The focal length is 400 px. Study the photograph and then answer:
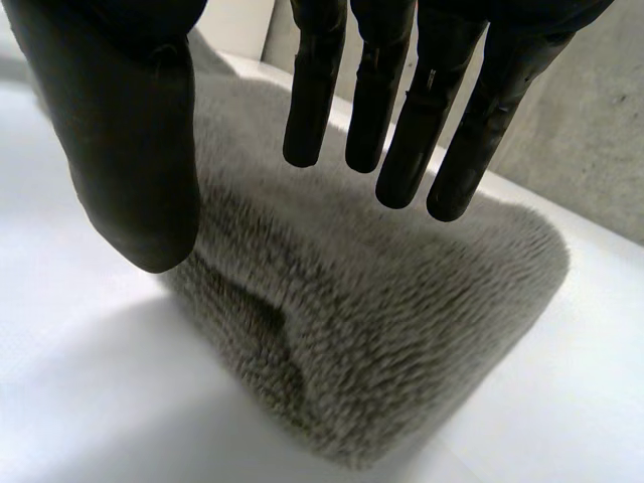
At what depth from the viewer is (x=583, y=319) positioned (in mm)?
289

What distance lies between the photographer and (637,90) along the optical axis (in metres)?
0.489

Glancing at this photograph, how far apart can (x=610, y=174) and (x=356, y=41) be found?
474mm

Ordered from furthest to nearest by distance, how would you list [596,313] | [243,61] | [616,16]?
[243,61] → [616,16] → [596,313]

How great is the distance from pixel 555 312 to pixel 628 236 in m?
0.326

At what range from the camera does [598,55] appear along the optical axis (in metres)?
0.508

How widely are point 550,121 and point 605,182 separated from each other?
4.34 inches

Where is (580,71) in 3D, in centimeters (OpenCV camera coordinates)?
(34.9, -22.2, 52.3)

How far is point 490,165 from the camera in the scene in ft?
2.010

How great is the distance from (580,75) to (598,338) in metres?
0.412

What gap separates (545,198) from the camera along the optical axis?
57.0cm

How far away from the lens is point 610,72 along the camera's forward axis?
503 mm

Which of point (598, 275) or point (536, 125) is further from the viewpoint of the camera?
point (536, 125)

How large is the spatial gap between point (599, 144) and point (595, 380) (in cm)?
41.3

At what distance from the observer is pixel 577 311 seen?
11.71 inches

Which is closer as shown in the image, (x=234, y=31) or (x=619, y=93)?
(x=619, y=93)

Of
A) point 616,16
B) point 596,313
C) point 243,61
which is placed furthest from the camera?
point 243,61

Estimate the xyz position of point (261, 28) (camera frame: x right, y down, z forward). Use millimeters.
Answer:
(-122, -446, 839)

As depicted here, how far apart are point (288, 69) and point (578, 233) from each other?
643 mm

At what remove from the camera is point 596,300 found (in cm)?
32.2

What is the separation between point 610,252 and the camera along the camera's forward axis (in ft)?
1.464

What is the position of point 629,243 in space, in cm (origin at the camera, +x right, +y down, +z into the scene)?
(39.8, 0.6, 50.2)

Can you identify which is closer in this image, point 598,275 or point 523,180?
point 598,275
